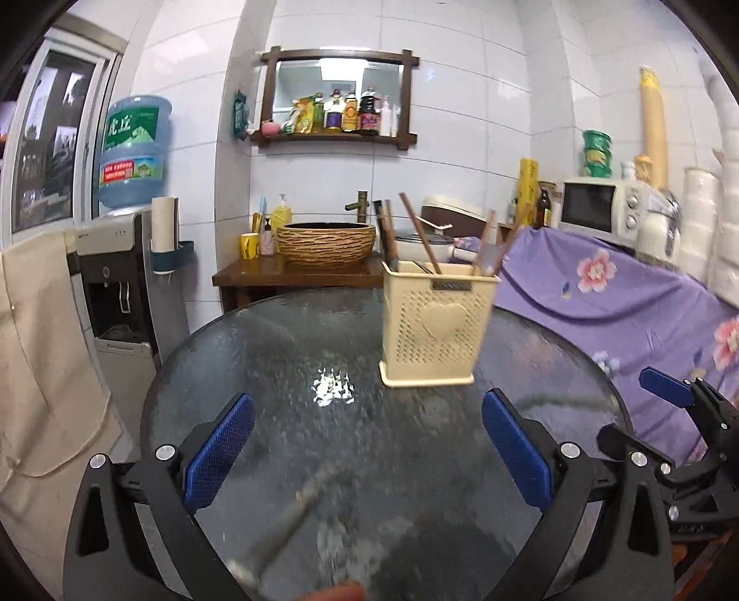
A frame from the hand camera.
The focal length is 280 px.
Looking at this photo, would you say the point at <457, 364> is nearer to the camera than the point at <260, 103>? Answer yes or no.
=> yes
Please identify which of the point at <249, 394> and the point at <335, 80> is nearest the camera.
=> the point at <249, 394>
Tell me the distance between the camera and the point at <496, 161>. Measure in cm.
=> about 126.0 cm
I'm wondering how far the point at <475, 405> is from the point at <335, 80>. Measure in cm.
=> about 147.0 cm
